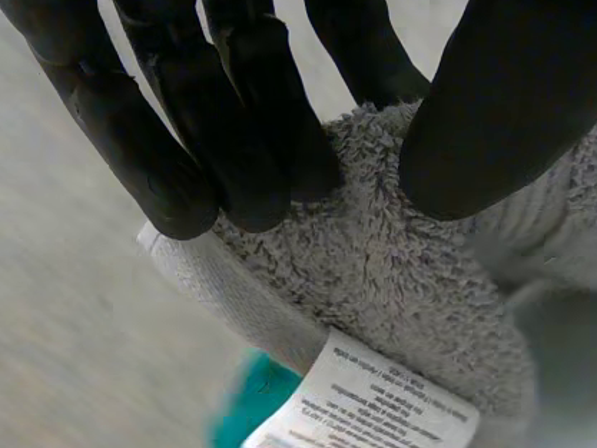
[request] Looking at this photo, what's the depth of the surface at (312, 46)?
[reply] ~28.0 inches.
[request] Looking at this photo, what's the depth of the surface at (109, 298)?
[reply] ~24.2 inches.
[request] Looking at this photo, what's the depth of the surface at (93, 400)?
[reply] ~24.1 inches.
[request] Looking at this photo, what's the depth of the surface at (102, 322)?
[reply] ~24.2 inches.
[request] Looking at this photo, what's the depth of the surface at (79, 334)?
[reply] ~23.8 inches.
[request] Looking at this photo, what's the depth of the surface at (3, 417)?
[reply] ~22.8 inches.
